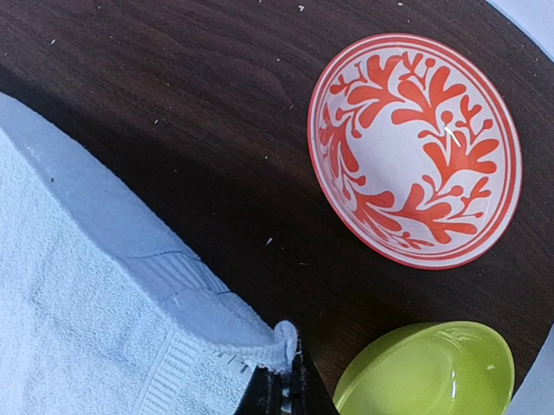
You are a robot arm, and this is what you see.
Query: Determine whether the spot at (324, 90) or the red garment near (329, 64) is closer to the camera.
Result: I can't see the red garment here.
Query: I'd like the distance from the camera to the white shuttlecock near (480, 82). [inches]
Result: I don't see any white shuttlecock in this image.
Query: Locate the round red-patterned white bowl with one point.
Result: (414, 147)
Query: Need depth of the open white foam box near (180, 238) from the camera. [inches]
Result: I can't see the open white foam box here.
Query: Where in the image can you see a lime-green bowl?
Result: (424, 367)
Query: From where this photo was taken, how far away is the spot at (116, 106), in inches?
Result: ~6.9 inches
